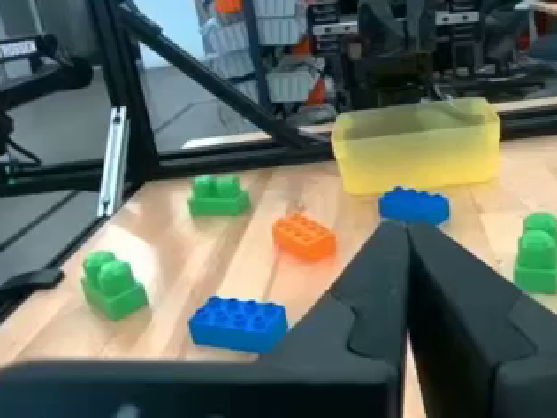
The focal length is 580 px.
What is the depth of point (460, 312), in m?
0.070
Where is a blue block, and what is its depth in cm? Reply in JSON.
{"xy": [234, 325], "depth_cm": 39.5}
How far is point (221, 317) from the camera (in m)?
0.403
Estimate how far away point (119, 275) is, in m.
0.458
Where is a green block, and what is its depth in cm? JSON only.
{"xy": [220, 201], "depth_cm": 62.8}
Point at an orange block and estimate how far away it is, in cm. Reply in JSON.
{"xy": [301, 238], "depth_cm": 50.5}
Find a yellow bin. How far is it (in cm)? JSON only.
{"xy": [416, 144], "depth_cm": 59.0}
